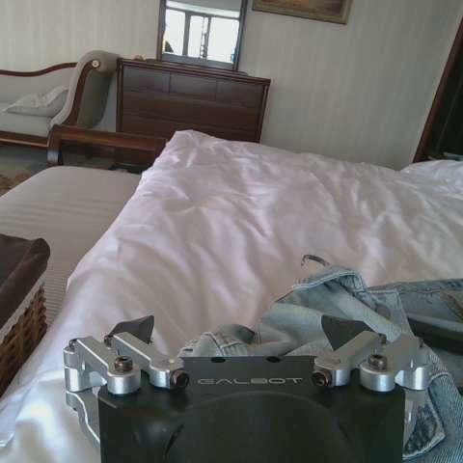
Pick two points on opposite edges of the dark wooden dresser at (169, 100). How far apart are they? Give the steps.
Real size ≈ 112.4 cm
Edges: (118, 93), (263, 113)
Size in the image = √((263 − 118)² + (113 − 93)²) = 146 px
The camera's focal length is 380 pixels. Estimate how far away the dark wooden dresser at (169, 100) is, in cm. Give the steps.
Depth = focal length × real size / size in the image = 380 × 112.4 / 146 = 292.5 cm
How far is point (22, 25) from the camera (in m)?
3.077
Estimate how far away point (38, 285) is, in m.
0.447
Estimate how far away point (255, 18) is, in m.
3.119
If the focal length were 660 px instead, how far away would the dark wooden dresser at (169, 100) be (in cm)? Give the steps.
Depth = focal length × real size / size in the image = 660 × 112.4 / 146 = 508.1 cm
